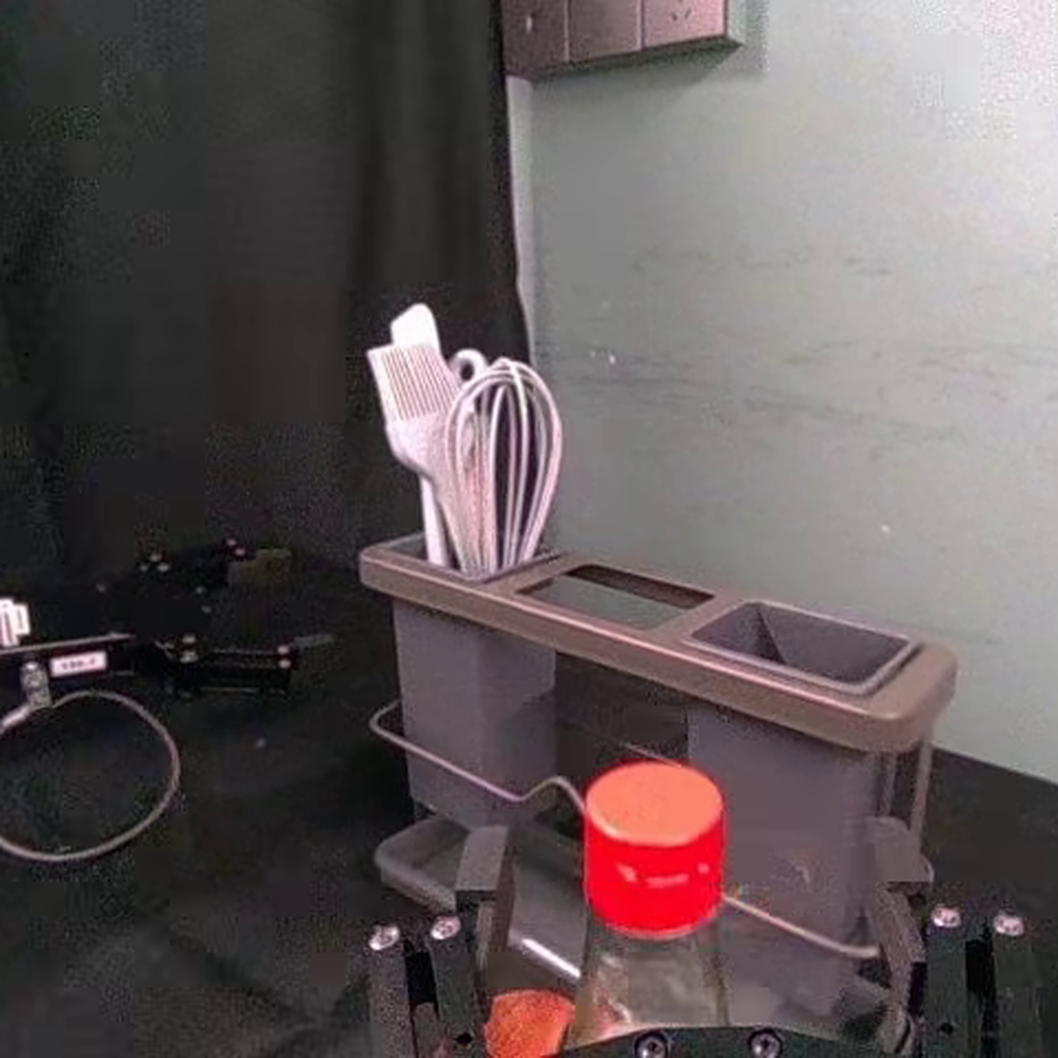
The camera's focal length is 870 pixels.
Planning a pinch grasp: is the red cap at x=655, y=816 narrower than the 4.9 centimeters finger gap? yes
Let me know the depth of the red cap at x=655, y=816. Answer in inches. 6.8 inches
